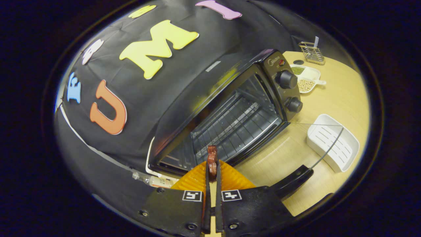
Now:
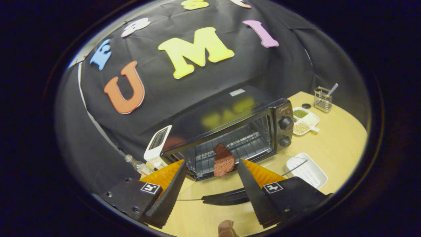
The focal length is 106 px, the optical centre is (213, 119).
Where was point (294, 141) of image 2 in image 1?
[305, 101]
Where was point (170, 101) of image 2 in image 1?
[153, 103]
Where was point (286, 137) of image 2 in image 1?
[294, 99]
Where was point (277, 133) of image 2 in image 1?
[279, 96]
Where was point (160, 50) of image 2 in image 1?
[123, 59]
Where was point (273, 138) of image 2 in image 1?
[277, 104]
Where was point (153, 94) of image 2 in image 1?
[133, 104]
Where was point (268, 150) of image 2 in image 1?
[277, 122]
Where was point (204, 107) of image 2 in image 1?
[183, 95]
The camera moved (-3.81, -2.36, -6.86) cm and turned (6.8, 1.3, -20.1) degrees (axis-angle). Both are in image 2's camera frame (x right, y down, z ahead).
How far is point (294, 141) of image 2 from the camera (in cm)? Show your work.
In image 1: (305, 101)
Lens distortion: too large to triangulate
Estimated depth ≈ 29.5 cm
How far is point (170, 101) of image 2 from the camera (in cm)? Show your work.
In image 1: (153, 103)
Lens distortion: too large to triangulate
Estimated depth ≈ 53.6 cm
